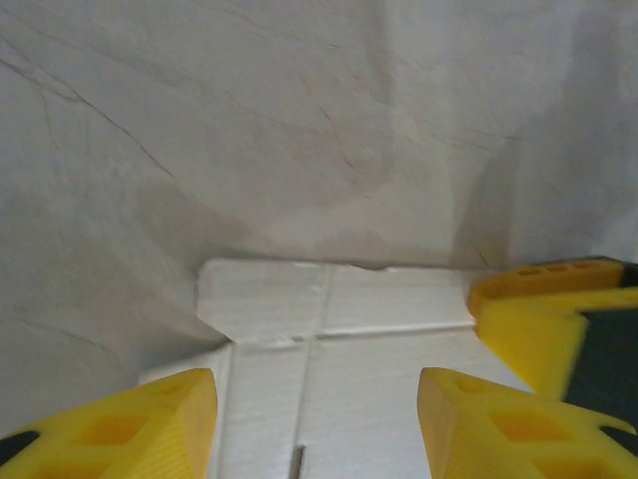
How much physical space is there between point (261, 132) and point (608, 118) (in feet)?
0.69

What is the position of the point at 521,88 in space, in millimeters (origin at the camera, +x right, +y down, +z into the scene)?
(96, -70, 178)

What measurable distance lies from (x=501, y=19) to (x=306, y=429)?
0.19 metres

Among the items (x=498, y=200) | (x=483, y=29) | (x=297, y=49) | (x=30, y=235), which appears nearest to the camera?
(x=30, y=235)

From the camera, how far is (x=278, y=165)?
0.419 ft

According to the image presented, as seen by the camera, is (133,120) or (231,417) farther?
(231,417)

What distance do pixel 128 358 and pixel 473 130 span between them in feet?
0.52

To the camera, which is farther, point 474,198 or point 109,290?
point 474,198

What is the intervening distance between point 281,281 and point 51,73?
3.43 inches

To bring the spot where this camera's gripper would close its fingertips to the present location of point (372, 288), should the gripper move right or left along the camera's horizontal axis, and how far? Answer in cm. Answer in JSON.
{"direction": "right", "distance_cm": 2.3}

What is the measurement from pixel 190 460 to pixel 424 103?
14.0 cm

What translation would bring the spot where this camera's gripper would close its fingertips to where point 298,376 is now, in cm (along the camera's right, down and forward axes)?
(-0.6, 1.6, 5.5)

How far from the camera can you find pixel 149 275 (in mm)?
115

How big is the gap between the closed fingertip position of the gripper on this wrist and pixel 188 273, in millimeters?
54

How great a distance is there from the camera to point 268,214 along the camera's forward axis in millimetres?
129

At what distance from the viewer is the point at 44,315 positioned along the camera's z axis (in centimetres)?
10.3

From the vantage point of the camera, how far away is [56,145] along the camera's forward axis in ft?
0.32

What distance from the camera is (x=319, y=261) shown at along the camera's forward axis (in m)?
0.14

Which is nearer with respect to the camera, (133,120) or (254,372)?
(133,120)

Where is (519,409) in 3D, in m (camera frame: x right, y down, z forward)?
(0.037, 0.030, 0.070)

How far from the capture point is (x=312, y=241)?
5.49 inches

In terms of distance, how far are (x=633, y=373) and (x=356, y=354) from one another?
92mm

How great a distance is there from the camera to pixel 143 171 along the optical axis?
108mm

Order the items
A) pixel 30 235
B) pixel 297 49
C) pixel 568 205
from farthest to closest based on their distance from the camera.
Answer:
pixel 568 205
pixel 297 49
pixel 30 235

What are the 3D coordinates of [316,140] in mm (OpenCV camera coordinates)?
(1, -34, 132)

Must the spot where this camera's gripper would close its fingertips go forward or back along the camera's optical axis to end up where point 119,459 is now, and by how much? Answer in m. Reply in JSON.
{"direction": "back", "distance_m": 0.037}

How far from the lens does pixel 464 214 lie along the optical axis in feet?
0.57
